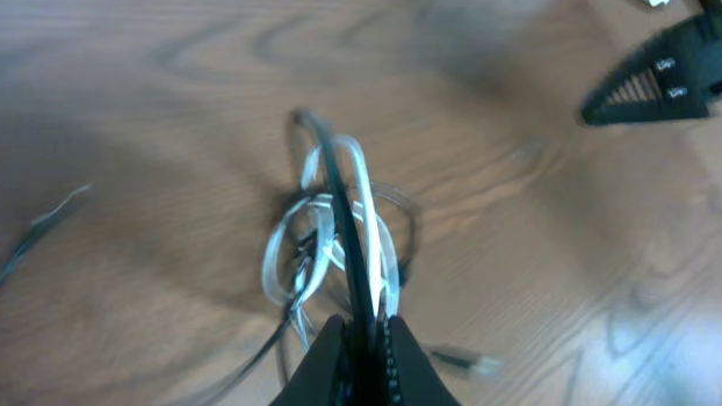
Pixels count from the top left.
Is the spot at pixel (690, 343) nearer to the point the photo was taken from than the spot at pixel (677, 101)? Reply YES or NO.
NO

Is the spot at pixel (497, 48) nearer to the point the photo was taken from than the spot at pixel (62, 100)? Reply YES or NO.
NO

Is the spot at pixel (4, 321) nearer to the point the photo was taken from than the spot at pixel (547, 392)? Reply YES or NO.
YES

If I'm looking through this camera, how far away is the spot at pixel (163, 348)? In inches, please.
Around 9.6 inches.

